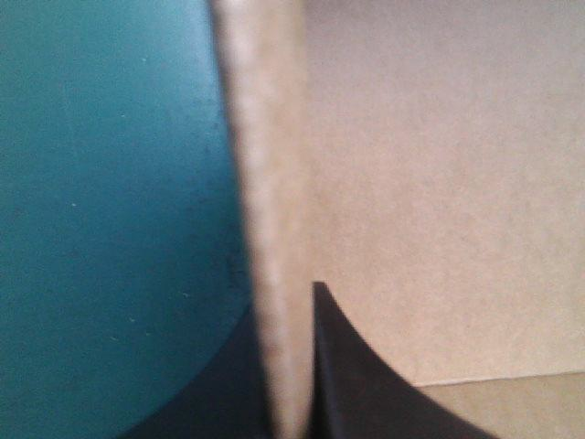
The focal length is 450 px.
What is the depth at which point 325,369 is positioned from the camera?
77mm

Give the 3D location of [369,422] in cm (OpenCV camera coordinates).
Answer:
(1.1, 3.0, 6.1)

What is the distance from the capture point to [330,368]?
0.252ft

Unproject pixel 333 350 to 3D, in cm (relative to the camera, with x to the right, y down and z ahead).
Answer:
(0.8, 2.8, 8.3)

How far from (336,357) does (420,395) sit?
17 millimetres

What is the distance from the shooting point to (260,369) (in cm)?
7.7

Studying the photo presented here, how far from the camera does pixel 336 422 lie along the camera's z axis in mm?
61

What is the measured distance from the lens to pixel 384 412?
2.50 inches

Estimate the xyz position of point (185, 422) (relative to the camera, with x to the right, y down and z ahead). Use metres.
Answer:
(-0.014, 0.030, 0.061)

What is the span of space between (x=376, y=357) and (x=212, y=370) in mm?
29

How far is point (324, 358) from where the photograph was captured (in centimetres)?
8.0

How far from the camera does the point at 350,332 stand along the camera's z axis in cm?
8.9

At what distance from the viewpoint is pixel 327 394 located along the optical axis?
69mm

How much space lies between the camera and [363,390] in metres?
0.07
